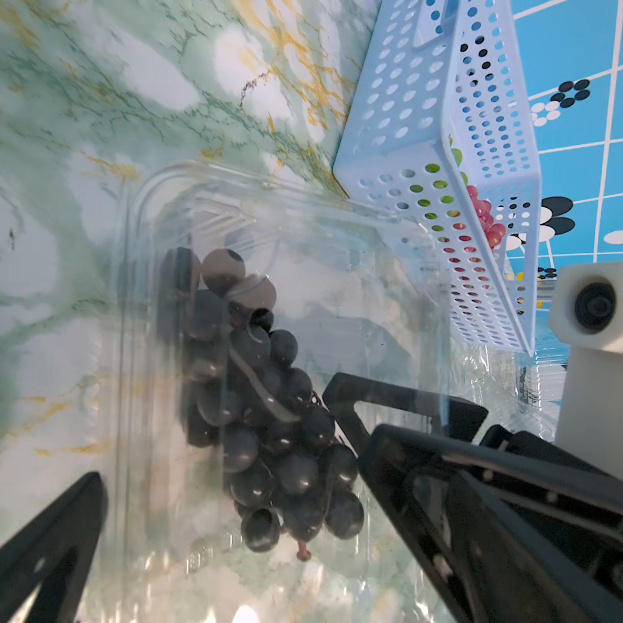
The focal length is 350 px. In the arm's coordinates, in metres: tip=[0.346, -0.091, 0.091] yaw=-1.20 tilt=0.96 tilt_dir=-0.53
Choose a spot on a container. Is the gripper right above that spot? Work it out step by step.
Container: at (323, 258)
Where the gripper would land: (129, 429)
Error right in the picture ≈ 0.138 m
Error up in the picture ≈ 0.084 m
Picture right, in the arm's axes = (cos(yaw), sin(yaw)) = (cos(-1.20), sin(-1.20)) = (0.362, -0.932)
Picture up, in the arm's axes = (-sin(yaw), cos(yaw)) = (0.932, 0.362)
Move = error right * picture right + error up * picture up = 0.138 * (0.362, -0.932) + 0.084 * (0.932, 0.362) = (0.128, -0.098) m
Target = tip + move = (0.346, -0.091) + (0.128, -0.098) = (0.474, -0.189) m
Length of the move = sqrt(0.128^2 + (-0.098)^2) = 0.161 m
Lined up (within 0.02 m)? 0.161 >= 0.02, so no
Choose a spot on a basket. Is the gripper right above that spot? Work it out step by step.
Basket: at (437, 133)
Where the gripper would land: (129, 429)
Error right in the picture ≈ 0.132 m
Error up in the picture ≈ 0.141 m
Picture right, in the arm's axes = (cos(yaw), sin(yaw)) = (cos(-1.20), sin(-1.20)) = (0.362, -0.932)
Picture up, in the arm's axes = (-sin(yaw), cos(yaw)) = (0.932, 0.362)
Move = error right * picture right + error up * picture up = 0.132 * (0.362, -0.932) + 0.141 * (0.932, 0.362) = (0.179, -0.072) m
Target = tip + move = (0.346, -0.091) + (0.179, -0.072) = (0.525, -0.163) m
Length of the move = sqrt(0.179^2 + (-0.072)^2) = 0.193 m
Lined up (within 0.02 m)? 0.193 >= 0.02, so no
